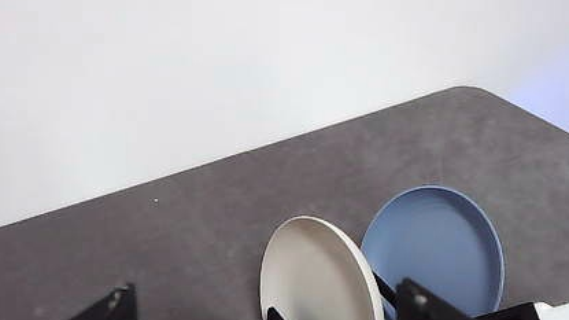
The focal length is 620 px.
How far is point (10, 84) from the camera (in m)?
0.836
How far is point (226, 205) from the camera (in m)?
0.975
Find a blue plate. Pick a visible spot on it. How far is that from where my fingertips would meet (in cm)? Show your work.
Where the fingertips would meet: pixel (267, 302), depth ≈ 13.3 cm
Blue plate: pixel (436, 250), depth ≈ 73.3 cm
Ahead = object depth - fingertip depth = 73.3 - 13.3 = 60.0 cm
Right of the fingertips ≈ 19.8 cm
Down from the fingertips ≈ 6.0 cm
Total distance = √(ahead² + right² + down²) = √(60.0² + 19.8² + 6.0²) = 63.5 cm
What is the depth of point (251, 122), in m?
1.074
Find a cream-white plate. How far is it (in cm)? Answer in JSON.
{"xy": [320, 291], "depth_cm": 68.5}
